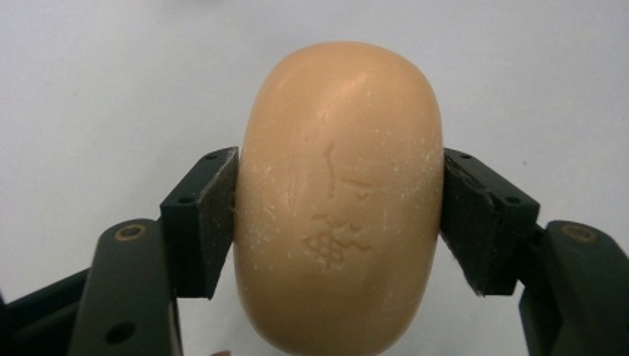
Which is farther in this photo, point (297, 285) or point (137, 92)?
point (137, 92)

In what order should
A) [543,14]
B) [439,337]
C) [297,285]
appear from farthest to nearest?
[543,14], [439,337], [297,285]

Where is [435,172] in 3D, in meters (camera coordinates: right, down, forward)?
(0.033, -0.002, 0.089)

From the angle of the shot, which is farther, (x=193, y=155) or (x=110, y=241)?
(x=193, y=155)

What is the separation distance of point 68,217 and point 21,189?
0.100 ft

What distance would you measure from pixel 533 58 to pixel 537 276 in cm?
15.9

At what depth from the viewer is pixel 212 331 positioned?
16.2cm

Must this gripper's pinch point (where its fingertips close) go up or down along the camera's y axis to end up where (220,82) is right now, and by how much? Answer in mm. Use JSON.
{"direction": "up", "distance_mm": 48}

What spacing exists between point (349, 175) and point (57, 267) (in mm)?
173

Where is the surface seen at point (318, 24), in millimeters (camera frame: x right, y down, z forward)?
(2, -87, 181)

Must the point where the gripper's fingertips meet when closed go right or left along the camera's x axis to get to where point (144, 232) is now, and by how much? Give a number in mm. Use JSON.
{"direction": "left", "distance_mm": 43}

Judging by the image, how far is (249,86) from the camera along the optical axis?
0.177 meters

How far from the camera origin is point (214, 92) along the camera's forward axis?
17.6cm

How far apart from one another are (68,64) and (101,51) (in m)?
0.019

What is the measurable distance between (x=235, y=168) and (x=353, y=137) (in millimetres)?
39

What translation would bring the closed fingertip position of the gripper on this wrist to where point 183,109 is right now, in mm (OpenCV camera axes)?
(-76, -33, 68)

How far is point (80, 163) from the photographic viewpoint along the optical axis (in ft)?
0.565

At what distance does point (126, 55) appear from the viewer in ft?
0.590

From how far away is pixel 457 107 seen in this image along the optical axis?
0.578 feet

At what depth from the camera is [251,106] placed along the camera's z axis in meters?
0.175

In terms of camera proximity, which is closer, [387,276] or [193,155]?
[387,276]

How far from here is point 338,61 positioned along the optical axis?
0.086 m

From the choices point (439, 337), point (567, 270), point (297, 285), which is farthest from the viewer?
point (439, 337)

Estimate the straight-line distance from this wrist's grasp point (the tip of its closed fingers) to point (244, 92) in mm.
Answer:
91

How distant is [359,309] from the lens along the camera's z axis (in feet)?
0.268

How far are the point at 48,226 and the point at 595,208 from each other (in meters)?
0.290

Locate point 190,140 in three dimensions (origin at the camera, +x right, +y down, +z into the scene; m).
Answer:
(-0.067, -0.021, 0.173)
